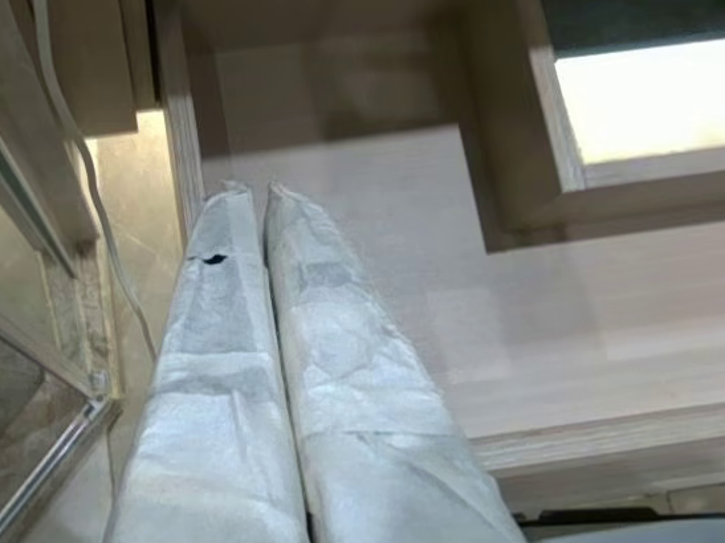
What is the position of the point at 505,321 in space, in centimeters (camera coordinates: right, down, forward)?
(10.6, 4.1, 72.5)

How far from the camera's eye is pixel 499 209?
0.740m

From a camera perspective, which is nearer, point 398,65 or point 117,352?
point 398,65

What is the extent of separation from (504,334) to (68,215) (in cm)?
40.1

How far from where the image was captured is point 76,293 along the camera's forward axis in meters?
0.861

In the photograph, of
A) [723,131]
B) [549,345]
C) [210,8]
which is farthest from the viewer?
[723,131]

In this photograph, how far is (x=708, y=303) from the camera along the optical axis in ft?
2.517

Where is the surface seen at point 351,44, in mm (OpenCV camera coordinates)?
(-15, -195, 753)

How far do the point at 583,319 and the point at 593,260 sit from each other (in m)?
0.051

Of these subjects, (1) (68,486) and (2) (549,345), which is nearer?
(2) (549,345)

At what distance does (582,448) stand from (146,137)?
1.961 ft

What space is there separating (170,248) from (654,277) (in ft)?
1.573

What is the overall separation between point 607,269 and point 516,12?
227 millimetres

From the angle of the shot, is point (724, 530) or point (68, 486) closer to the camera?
point (724, 530)

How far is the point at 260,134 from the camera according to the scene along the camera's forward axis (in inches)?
28.20

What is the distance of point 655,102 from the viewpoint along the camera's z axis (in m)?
0.825

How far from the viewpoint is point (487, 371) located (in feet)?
2.335

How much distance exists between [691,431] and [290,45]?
42.2 centimetres

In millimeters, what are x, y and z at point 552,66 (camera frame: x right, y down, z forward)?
(128, -145, 651)

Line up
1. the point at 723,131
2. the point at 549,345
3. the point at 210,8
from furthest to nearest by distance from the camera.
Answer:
the point at 723,131, the point at 549,345, the point at 210,8

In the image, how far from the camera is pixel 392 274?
713mm

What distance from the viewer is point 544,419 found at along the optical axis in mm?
712

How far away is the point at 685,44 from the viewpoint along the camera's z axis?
85.1 cm
